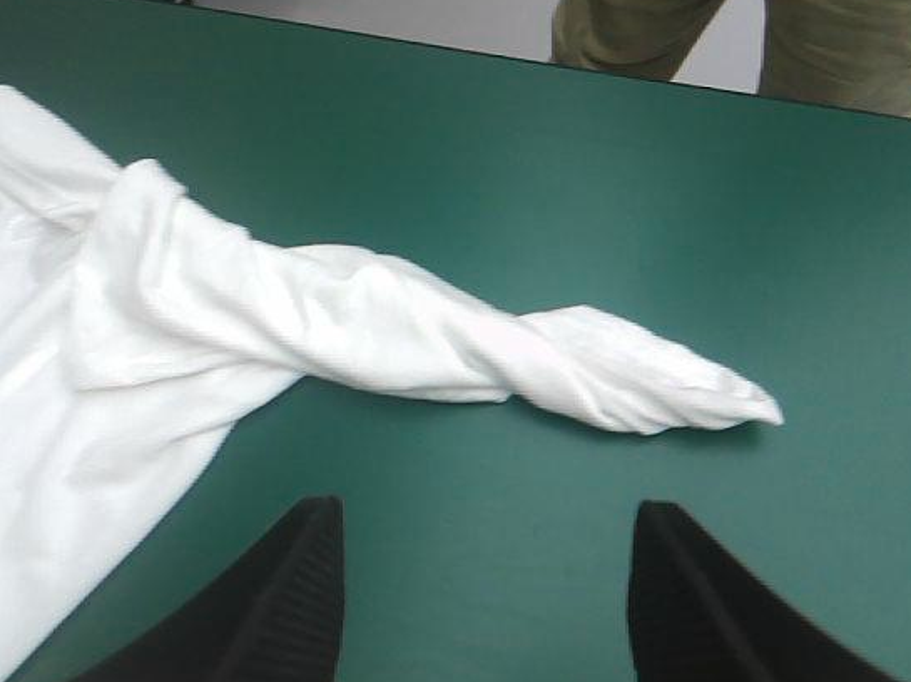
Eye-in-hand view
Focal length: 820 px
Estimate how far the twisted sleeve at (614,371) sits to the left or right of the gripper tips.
Right by 6.8 cm

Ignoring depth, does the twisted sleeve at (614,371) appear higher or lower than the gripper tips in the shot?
Higher

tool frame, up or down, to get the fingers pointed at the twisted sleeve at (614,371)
Down

